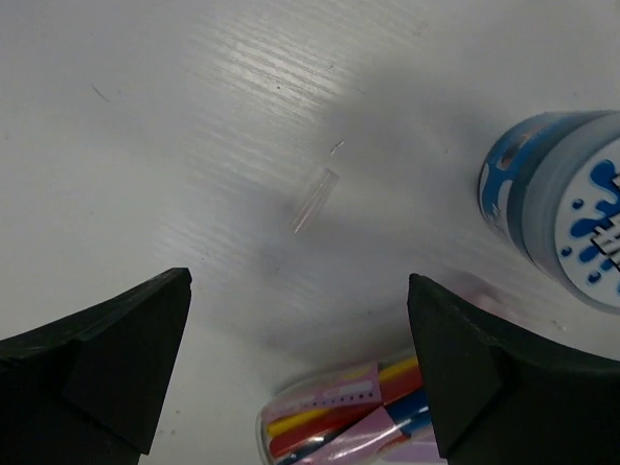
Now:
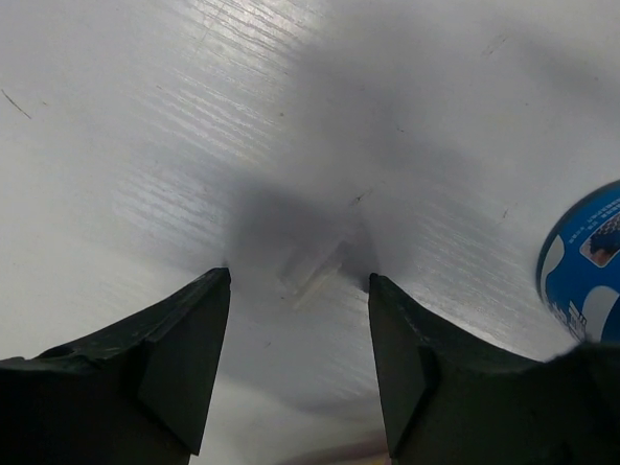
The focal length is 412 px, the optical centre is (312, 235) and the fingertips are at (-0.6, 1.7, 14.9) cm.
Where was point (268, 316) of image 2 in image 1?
[277, 243]
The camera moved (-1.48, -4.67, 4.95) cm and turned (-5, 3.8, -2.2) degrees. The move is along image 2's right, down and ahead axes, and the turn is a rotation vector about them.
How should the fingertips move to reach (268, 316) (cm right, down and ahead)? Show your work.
In image 1: (277, 243)
Lens distortion: small
Without the rotation = (277, 243) rotated by (5, -3.8, 2.2) degrees = (250, 205)
Parallax in y = 205 − 316 = -111 px
Pixels from centre = 205 − 235 = -30 px
Depth = (focal length × move down − pixels from centre × move ahead) ÷ parallax = (412 × (-4.67) − (-30) × 4.95) ÷ (-111) = (-1924.04 − (-148.5)) ÷ (-111) = -1775.54 ÷ (-111) = 16.0 cm
Right of the camera = (x − centre x) × depth ÷ focal length = (268 − 312) × 16.0 ÷ 412 = -1.7 cm
Down from the camera = (y − centre y) × depth ÷ focal length = (316 − 235) × 16.0 ÷ 412 = 3.1 cm
Offset = (right, down, depth) − fingertips = (-1.7, 3.1, 16.0) − (-0.6, 1.7, 14.9) = (-1.1, 1.4, 1.1) cm
Would the fingertips close on that exact spot? maybe
